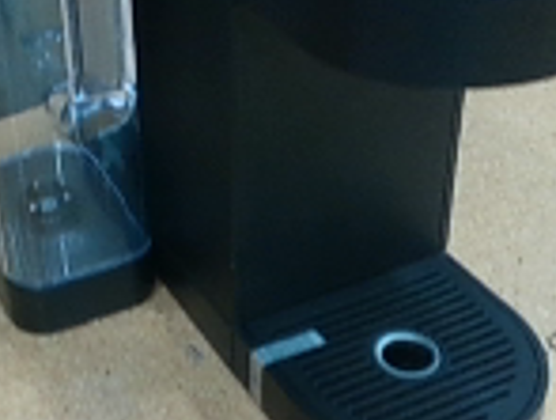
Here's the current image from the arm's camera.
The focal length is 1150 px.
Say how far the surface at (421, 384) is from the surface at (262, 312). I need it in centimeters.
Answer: 7.7
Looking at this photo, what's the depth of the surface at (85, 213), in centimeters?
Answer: 54.1
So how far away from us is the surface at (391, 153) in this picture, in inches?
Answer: 20.1
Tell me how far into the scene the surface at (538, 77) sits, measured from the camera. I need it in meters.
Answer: 0.372
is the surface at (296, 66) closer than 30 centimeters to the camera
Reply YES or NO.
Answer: NO.
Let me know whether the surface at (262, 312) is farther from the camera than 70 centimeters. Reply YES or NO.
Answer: NO.
